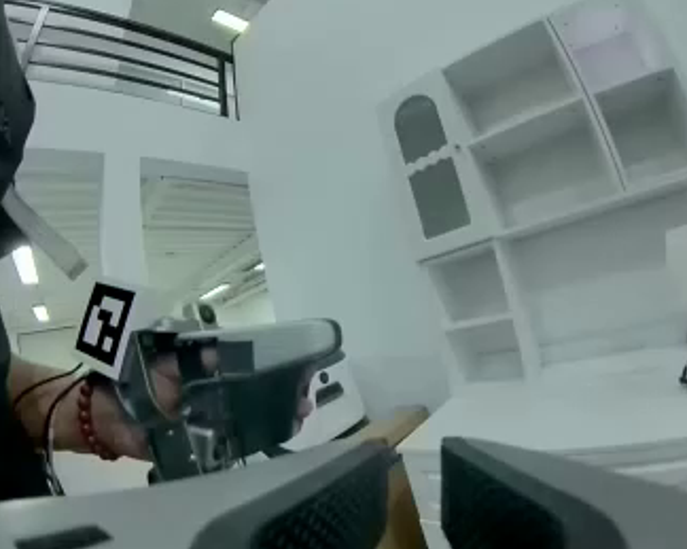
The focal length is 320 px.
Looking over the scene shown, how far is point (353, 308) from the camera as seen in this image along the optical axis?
5.332 feet

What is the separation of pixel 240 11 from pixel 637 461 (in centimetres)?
391.0

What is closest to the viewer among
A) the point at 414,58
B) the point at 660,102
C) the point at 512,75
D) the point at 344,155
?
the point at 660,102

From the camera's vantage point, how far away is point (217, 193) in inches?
108.46

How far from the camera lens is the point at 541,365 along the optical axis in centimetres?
101.8

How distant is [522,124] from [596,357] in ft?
2.75

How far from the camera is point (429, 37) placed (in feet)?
4.12

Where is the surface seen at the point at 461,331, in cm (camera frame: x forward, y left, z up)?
(111.1, -42.9, -21.3)

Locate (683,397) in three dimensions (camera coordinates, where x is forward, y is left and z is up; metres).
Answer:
(0.434, -0.730, -0.273)

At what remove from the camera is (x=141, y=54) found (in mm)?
2156

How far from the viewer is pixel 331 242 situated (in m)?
1.72

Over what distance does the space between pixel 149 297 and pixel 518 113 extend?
1.29 meters

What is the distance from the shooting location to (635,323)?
2.621 feet

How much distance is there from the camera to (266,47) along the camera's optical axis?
2198mm

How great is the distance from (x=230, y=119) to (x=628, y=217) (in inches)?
100.03

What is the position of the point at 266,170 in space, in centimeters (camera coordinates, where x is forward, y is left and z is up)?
(215.1, 53.8, 70.5)

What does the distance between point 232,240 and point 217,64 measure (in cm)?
191.1

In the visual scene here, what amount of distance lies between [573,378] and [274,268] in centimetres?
178.1

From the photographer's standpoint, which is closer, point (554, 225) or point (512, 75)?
point (554, 225)

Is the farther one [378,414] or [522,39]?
[378,414]

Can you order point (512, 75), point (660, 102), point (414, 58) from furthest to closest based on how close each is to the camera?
point (414, 58) > point (512, 75) > point (660, 102)

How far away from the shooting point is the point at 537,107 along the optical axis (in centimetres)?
97.1

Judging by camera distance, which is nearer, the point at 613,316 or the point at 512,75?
the point at 613,316
